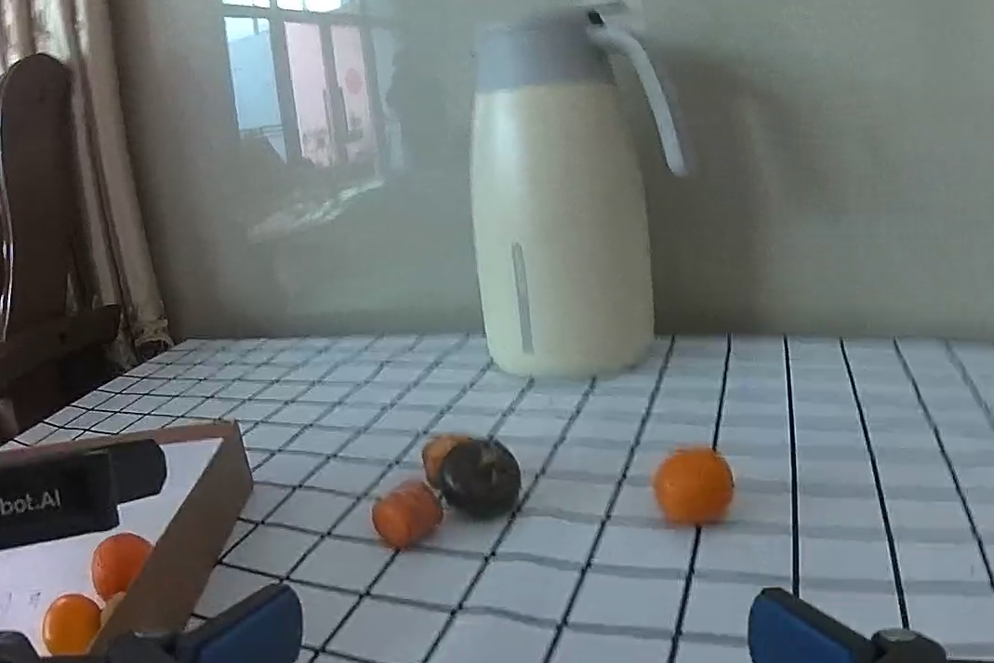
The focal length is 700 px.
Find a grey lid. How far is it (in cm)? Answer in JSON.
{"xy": [548, 55], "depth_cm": 42.0}
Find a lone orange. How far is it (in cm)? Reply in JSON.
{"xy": [692, 483], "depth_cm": 31.5}
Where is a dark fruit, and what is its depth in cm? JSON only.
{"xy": [483, 478], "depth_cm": 34.3}
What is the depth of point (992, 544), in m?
0.273
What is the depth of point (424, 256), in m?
0.652
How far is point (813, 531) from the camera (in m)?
0.308
